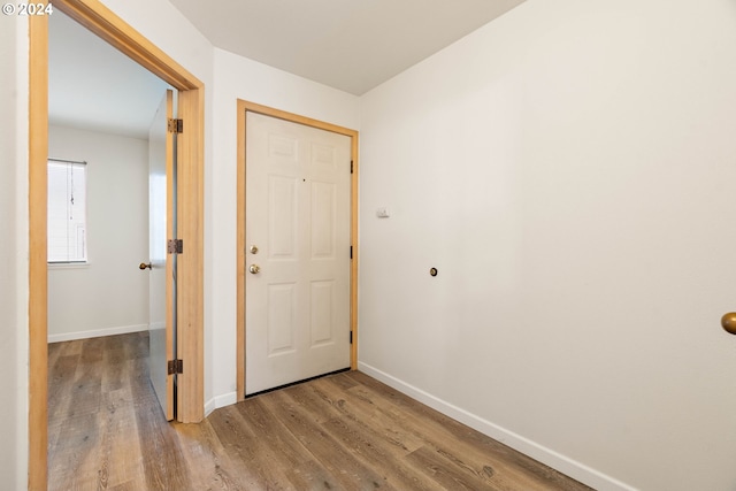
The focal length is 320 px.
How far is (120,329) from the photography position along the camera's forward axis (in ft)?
13.1

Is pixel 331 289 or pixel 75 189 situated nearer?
pixel 331 289

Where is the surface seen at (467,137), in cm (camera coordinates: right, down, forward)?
(62, -67, 202)

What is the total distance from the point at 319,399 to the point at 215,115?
6.91 feet

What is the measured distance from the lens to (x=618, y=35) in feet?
4.64

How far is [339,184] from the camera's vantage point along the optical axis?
9.23 feet

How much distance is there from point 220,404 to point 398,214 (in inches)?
72.3

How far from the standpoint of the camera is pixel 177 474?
5.15 feet

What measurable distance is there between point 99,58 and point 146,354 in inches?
105

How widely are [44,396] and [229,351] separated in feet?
3.86

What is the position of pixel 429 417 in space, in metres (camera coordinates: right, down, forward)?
(0.40, 1.12, 2.11)

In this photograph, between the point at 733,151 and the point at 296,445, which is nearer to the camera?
the point at 733,151

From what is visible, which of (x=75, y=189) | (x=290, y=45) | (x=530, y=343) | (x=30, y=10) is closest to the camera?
(x=30, y=10)

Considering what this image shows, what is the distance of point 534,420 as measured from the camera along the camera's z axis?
1699 mm

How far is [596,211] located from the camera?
149cm

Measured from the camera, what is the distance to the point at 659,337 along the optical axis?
4.30 feet

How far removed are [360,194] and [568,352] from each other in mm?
1934

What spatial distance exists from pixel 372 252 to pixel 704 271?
1.98 metres

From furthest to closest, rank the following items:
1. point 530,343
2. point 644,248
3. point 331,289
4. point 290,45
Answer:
point 331,289 > point 290,45 > point 530,343 > point 644,248

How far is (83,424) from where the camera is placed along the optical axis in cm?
198

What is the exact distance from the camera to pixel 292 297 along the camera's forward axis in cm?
257

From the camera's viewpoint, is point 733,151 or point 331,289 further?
point 331,289

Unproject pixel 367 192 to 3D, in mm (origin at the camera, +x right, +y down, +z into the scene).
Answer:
(-5, -460, 2807)
